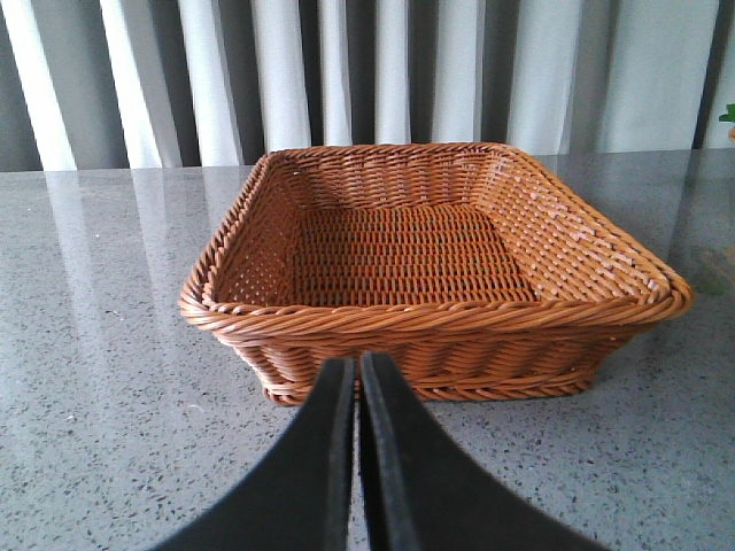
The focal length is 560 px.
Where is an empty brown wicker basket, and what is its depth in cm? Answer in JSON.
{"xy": [436, 309], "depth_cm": 24.7}
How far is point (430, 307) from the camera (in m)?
0.25
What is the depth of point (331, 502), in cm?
6.6
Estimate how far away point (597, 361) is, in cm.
28.8
